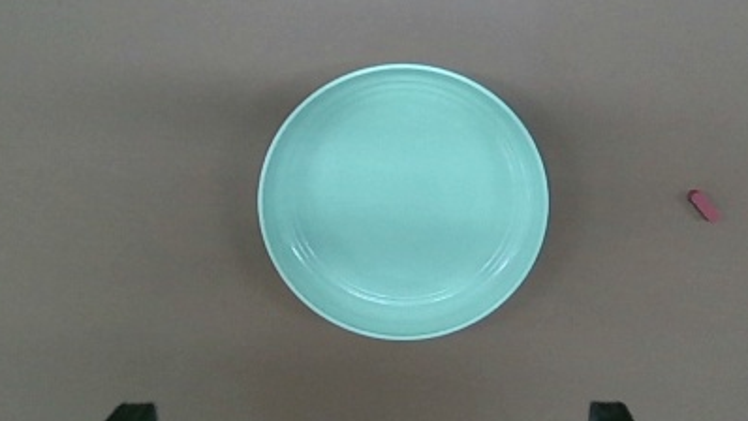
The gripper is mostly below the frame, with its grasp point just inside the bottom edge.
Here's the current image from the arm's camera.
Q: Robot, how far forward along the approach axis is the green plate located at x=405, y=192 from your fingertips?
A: 36 centimetres
